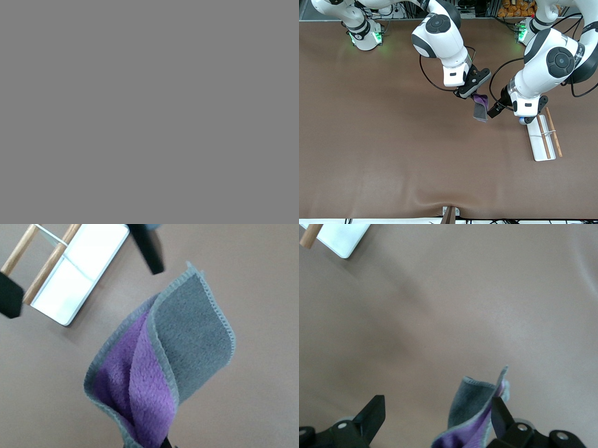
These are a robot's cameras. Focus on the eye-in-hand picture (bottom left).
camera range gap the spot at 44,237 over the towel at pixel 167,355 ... 45 centimetres.
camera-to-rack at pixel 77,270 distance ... 54 centimetres.
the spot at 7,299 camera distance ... 22 centimetres.
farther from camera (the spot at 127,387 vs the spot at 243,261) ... The spot at 243,261.
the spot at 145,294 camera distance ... 50 centimetres.
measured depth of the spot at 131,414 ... 14 centimetres.
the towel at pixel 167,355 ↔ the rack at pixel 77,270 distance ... 45 centimetres.
